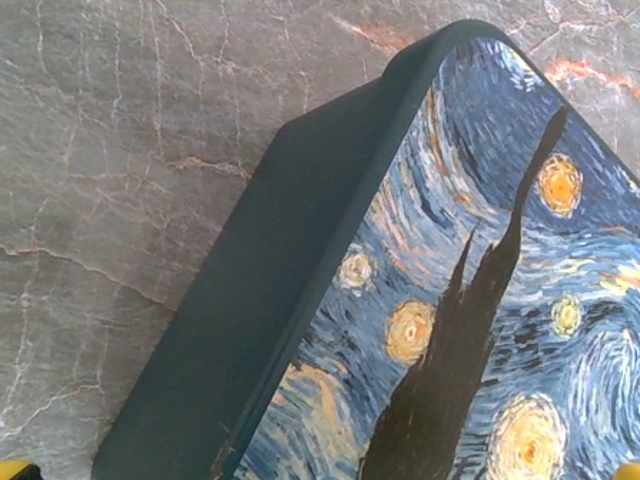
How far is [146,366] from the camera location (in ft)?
0.487

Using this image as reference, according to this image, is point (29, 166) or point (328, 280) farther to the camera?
point (29, 166)

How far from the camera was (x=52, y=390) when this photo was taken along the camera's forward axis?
138 millimetres

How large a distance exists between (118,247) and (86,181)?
0.018 meters

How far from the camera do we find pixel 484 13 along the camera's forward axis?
21.2 cm

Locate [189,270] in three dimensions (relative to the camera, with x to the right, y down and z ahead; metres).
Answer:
(-0.036, 0.008, 0.156)

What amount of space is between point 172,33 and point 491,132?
0.093m

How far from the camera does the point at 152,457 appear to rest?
0.351ft

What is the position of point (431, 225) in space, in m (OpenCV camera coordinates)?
(0.020, -0.002, 0.101)

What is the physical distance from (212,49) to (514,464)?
5.14 inches

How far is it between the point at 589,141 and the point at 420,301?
56mm

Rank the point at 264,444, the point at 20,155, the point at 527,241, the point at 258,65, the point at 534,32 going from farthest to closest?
the point at 534,32 > the point at 258,65 > the point at 20,155 > the point at 527,241 > the point at 264,444

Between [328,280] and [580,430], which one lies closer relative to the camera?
[328,280]

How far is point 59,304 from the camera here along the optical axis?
140mm

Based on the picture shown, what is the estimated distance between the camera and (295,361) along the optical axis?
3.48 inches

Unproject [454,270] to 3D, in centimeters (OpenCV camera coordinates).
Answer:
(2.5, 0.6, 10.4)

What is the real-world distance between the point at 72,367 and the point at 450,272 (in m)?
0.098

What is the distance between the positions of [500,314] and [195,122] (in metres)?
0.097

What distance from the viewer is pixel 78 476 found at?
0.139m

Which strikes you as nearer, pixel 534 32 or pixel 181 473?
pixel 181 473

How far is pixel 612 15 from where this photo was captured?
9.75 inches

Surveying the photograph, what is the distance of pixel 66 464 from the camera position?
0.138 metres

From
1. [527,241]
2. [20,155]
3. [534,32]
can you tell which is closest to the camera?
[527,241]
